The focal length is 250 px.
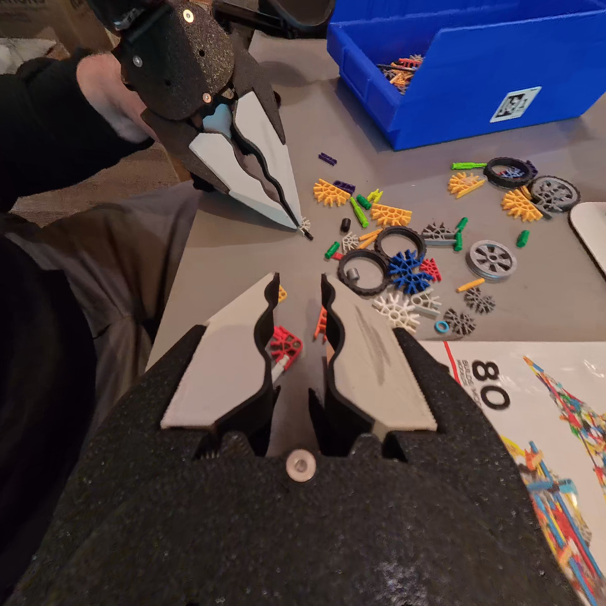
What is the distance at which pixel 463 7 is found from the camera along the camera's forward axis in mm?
347

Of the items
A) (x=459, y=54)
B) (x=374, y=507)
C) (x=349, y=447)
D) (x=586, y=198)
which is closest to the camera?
(x=374, y=507)

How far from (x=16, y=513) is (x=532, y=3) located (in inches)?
30.54

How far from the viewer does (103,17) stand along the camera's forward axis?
135 mm

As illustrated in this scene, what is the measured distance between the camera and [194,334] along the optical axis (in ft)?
0.296

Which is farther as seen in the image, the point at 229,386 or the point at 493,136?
the point at 493,136

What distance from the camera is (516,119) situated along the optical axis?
0.300 meters

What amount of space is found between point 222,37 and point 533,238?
301 millimetres

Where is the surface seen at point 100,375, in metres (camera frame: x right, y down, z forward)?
(-0.218, 0.077, 0.273)

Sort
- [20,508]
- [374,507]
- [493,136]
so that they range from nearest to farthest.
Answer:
[374,507] < [20,508] < [493,136]

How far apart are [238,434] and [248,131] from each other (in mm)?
212

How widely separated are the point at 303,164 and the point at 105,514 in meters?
0.308

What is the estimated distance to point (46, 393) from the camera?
20.4cm

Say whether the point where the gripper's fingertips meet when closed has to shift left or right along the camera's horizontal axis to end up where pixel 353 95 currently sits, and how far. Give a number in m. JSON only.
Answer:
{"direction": "right", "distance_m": 0.069}

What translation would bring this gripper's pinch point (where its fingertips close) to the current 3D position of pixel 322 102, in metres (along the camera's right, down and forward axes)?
(0.025, -0.254, 0.188)

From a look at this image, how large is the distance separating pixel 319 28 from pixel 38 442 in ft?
1.601

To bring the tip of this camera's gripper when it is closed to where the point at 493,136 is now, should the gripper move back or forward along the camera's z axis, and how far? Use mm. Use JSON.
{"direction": "forward", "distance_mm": 155}

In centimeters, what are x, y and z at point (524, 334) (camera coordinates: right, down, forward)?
(16.9, 2.4, 19.4)

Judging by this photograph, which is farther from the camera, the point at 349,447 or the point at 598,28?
the point at 598,28

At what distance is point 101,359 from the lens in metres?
0.281

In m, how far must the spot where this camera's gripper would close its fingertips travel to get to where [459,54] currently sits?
0.242

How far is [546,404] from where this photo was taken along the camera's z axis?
0.165m

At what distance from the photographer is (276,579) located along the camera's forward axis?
0.038 metres

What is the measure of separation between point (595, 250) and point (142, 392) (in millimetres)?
348

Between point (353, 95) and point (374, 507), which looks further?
point (353, 95)

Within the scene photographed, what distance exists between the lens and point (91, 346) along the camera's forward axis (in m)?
0.281

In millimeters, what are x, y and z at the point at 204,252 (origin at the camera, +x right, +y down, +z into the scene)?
(-88, -46, 229)
